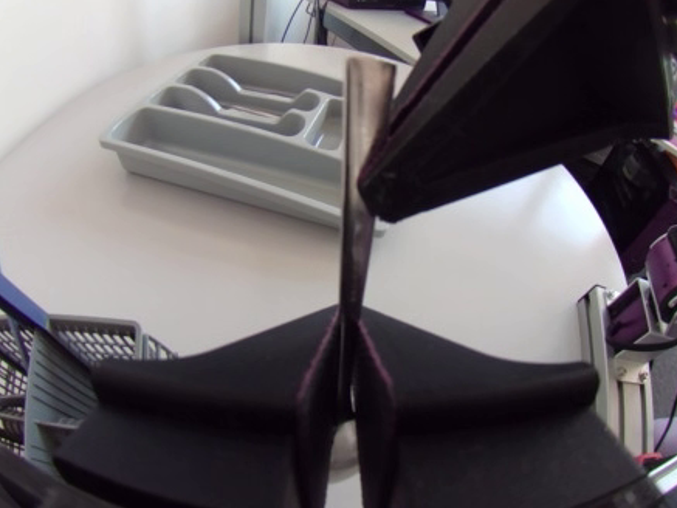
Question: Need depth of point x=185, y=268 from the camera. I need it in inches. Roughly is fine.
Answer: 13 inches.

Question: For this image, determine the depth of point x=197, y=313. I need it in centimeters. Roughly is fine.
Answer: It's about 30 centimeters away.

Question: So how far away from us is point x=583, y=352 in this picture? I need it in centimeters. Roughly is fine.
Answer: Around 31 centimeters.

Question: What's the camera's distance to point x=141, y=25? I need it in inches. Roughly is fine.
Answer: Close to 23 inches.

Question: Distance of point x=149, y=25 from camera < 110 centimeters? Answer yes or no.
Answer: yes

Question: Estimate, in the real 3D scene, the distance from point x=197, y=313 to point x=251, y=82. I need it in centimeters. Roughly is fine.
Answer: Roughly 41 centimeters.

